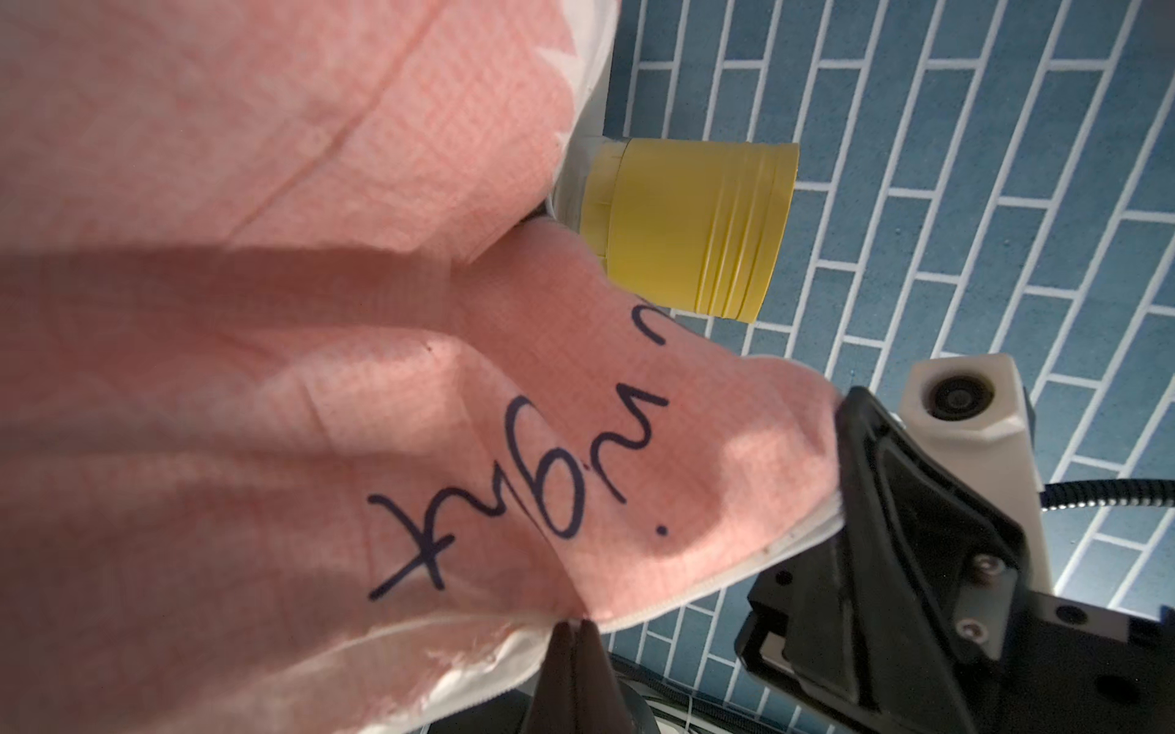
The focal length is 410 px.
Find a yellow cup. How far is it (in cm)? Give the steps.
Pixel: (683, 212)
Opposite edges: (583, 199), (782, 235)
Span in the image = √((782 - 583)² + (235 - 199)²) = 202 px
Actual span ≈ 13.3 cm
Depth = focal length × actual span / span in the image = 410 × 13.3 / 202 = 27.0 cm
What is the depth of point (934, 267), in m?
0.369
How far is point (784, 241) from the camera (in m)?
0.400
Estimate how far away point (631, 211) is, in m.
0.278
